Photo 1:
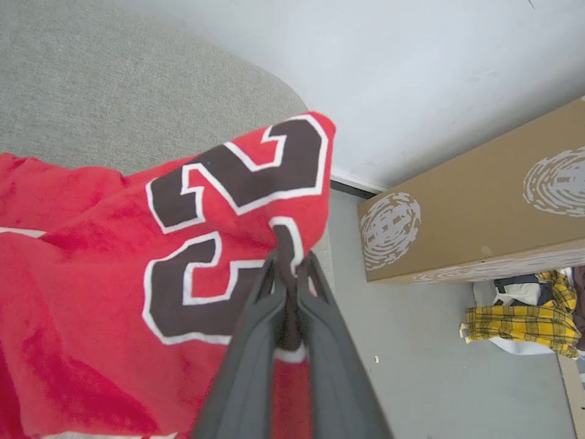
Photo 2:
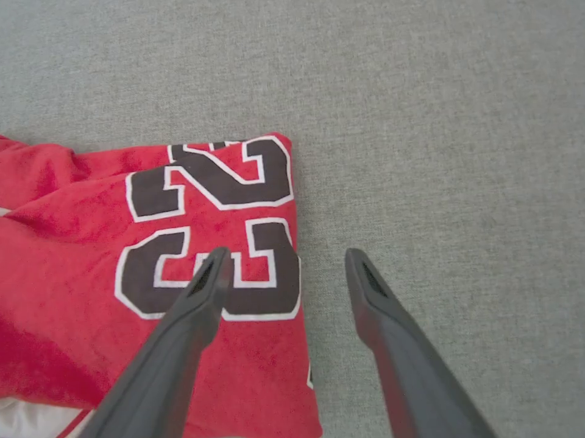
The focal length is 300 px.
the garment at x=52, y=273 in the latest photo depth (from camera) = 0.138 meters
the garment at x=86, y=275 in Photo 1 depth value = 0.141 meters
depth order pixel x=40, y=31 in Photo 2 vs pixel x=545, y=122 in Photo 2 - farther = pixel x=40, y=31 in Photo 2
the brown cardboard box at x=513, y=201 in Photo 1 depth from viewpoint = 0.581 meters
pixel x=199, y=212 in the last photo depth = 0.139 meters
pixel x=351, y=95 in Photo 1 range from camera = 0.563 meters
